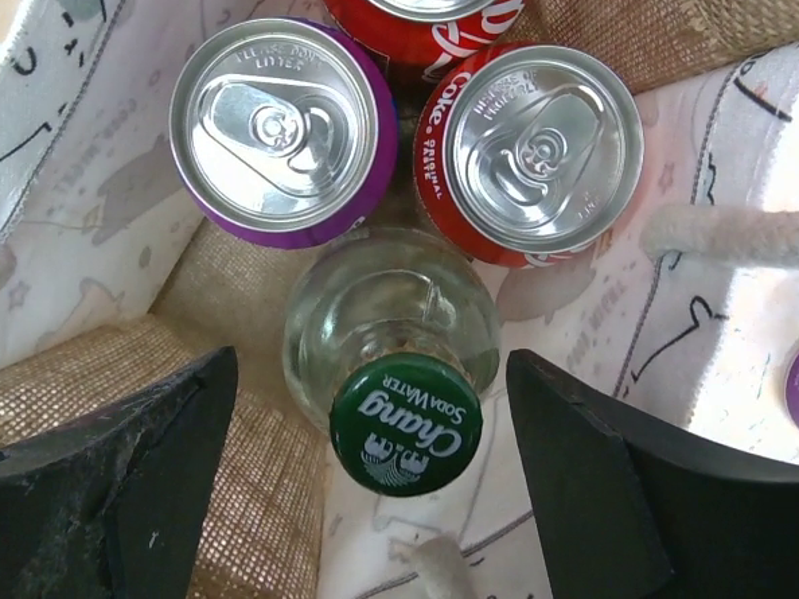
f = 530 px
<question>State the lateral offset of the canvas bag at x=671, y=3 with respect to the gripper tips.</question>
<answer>Should be 77 millimeters to the right.</answer>
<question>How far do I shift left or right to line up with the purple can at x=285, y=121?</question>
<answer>I'd say 22 millimeters to the left.</answer>
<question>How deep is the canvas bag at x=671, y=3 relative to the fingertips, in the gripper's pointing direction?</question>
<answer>Looks like 59 millimeters.</answer>
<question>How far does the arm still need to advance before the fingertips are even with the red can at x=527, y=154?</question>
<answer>It's 32 millimeters.</answer>
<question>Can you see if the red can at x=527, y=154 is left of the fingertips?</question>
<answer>No</answer>
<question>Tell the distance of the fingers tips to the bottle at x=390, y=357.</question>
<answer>60 millimeters, roughly.</answer>
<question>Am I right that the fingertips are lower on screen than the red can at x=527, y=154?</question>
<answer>Yes.</answer>
